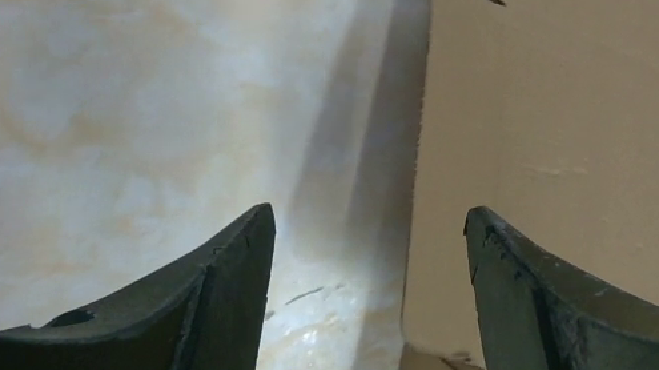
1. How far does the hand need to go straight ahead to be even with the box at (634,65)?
Roughly 6.9 in.
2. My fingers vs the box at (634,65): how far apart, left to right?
Right 6.4 in.
